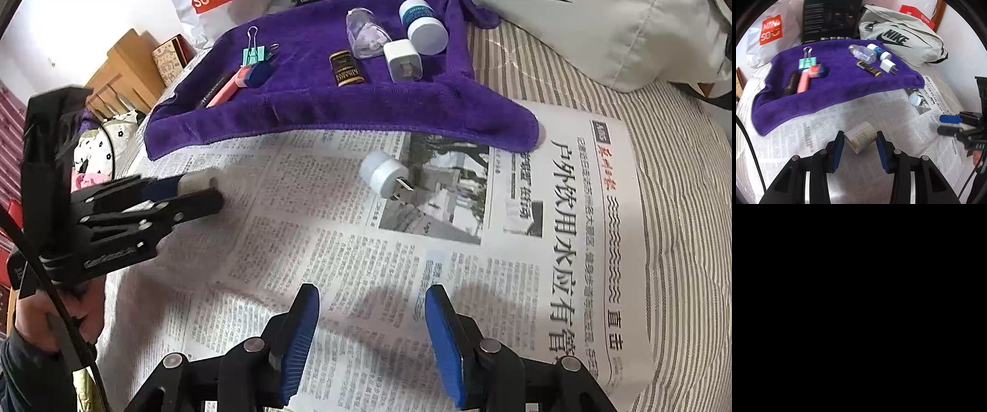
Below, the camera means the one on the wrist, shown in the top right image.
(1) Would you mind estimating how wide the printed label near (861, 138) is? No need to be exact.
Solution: 11 mm.
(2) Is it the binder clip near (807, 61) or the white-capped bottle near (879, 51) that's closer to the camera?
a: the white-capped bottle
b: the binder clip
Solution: b
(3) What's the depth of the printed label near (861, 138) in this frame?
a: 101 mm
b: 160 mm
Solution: a
